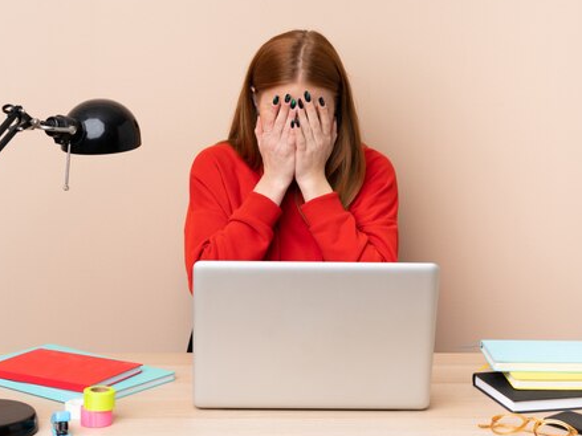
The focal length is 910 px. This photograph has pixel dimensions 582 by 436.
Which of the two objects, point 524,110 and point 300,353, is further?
point 524,110

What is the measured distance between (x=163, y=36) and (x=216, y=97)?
0.20m

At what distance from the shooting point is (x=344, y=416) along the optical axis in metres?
1.34

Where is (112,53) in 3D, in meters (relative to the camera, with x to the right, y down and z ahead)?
(-0.45, -0.41, 2.28)

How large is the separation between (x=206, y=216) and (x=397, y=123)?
65 cm

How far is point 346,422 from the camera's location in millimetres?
1313

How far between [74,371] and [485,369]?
71 cm

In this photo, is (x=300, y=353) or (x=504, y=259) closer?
(x=300, y=353)

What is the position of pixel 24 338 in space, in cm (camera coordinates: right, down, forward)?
(-70, 31, 237)

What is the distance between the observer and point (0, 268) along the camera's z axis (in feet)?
7.67

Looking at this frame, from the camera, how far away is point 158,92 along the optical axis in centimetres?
230

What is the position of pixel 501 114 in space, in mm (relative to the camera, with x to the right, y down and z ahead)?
(550, -270, 2362)

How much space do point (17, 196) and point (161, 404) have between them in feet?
3.60

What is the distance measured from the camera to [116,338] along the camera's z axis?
239 centimetres

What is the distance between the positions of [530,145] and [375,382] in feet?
4.01

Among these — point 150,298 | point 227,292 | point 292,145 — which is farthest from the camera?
point 150,298

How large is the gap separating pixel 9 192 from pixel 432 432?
142 cm

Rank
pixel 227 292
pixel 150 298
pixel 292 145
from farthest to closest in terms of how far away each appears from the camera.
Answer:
pixel 150 298 > pixel 292 145 > pixel 227 292

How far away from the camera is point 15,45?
2.27 metres

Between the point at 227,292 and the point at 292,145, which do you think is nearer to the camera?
the point at 227,292

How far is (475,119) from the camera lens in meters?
2.36

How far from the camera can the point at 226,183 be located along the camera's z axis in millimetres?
2070

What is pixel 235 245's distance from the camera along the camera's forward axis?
1923 millimetres
